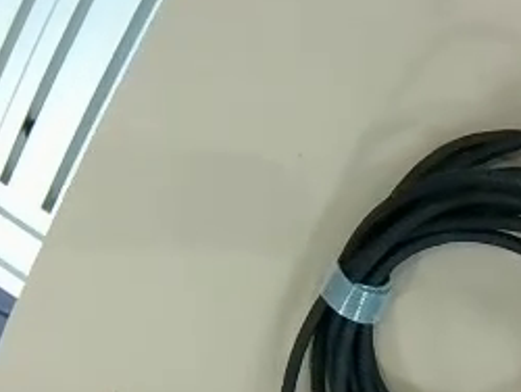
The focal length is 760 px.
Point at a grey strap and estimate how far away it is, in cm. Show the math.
Location: (359, 303)
Edges: (326, 286), (382, 308)
Apparent size = sqrt((382 - 326)^2 + (308 - 286)^2) = 60 px
True size: about 1.7 cm
Distance = focal length * true size / apparent size = 760 * 1.7 / 60 = 21.5 cm
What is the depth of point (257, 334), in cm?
24.2
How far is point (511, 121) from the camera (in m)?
0.210
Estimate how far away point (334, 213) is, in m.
0.225
